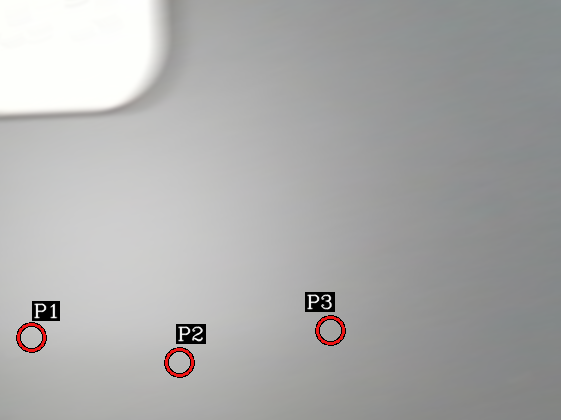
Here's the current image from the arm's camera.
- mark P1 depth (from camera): 45 cm
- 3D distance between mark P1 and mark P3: 17 cm
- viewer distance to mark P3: 42 cm
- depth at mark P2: 43 cm
